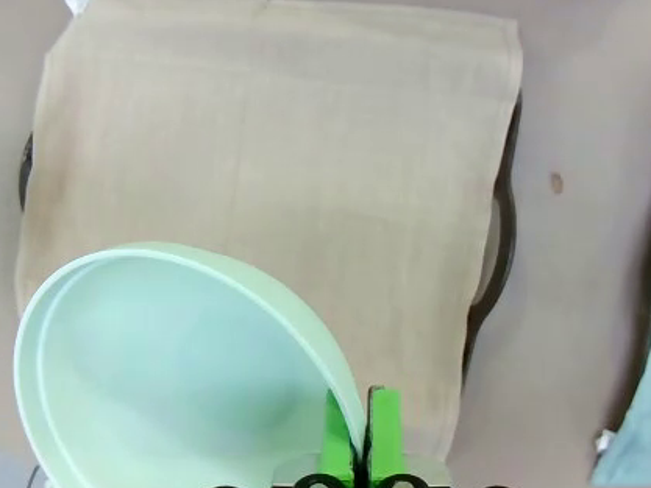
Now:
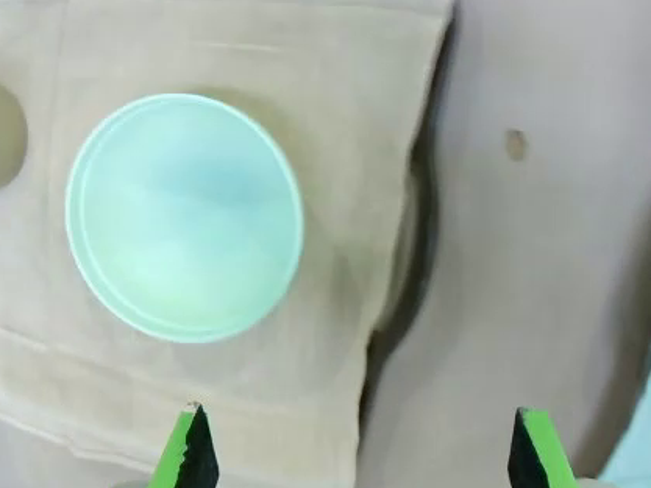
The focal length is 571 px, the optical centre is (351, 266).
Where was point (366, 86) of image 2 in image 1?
[464, 145]
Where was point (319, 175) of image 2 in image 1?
[433, 202]
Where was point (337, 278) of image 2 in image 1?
[445, 271]
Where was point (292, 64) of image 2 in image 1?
[417, 130]
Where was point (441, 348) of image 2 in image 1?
[512, 322]
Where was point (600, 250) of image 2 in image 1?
[613, 251]
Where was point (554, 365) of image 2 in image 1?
[588, 333]
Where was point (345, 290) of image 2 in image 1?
[450, 279]
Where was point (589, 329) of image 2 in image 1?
[610, 306]
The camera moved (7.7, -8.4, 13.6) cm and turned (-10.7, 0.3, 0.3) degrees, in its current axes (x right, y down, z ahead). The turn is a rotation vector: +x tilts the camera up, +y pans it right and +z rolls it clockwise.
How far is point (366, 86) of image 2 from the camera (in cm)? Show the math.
Match in image 1: (464, 145)
Lens distortion: too large to triangulate
Estimated depth ~ 26.6 cm
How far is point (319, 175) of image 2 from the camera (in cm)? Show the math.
Match in image 1: (433, 202)
Lens distortion: small
With the camera's turn undone = (433, 202) rotated by (10.7, -0.3, -0.3) degrees = (433, 90)
Disparity in x = 433 - 319 = 114 px
Pixels from centre = 433 - 351 = 82 px
Depth = (focal length * move right - pixels from centre * move ahead) / disparity = (571 * 7.7 - 82 * 13.6) / 114 = (4396.7 - 1115.2) / 114 = 3281.5 / 114 = 28.8 cm
